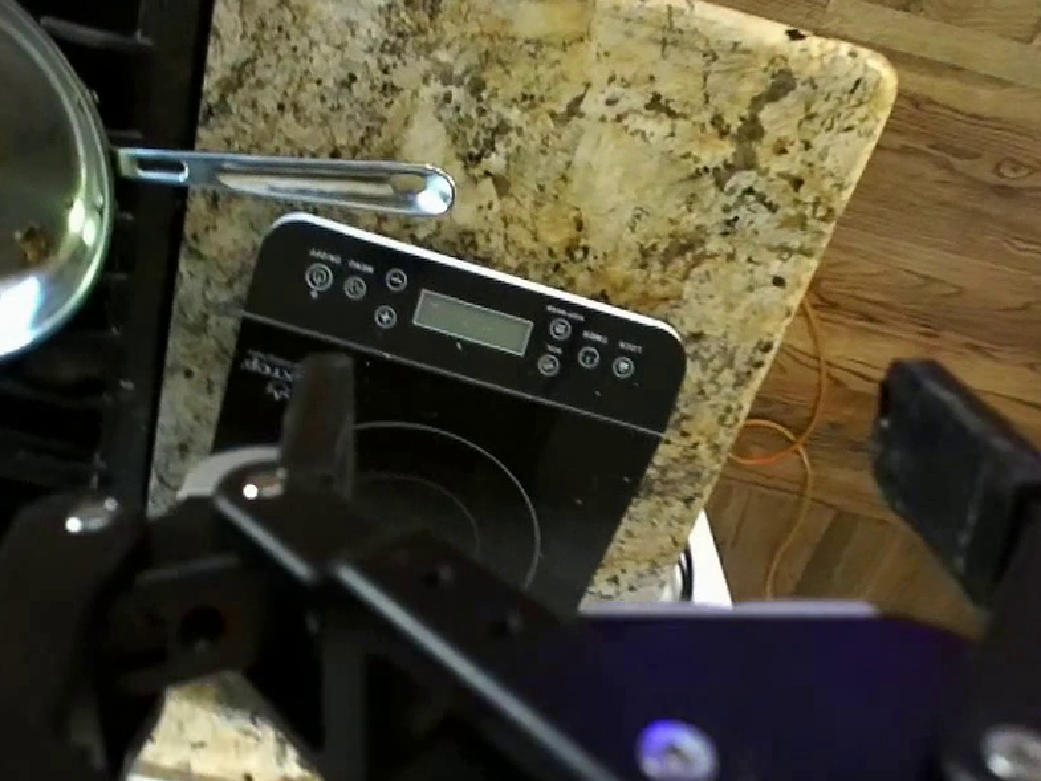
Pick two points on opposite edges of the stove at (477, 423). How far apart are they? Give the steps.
Physical size ~ 29.0 cm
Endpoints: (236, 347), (642, 476)
Size in the image = sqrt((642 - 236)**2 + (476 - 347)**2) = 426 px
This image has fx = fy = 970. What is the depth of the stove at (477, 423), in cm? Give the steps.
Depth = focal length * physical size / size in the image = 970 * 29.0 / 426 = 66.0 cm
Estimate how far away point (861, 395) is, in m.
1.820
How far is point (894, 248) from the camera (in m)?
1.688
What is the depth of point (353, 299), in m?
0.631
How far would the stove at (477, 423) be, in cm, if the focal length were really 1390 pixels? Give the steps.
Depth = focal length * physical size / size in the image = 1390 * 29.0 / 426 = 94.6 cm
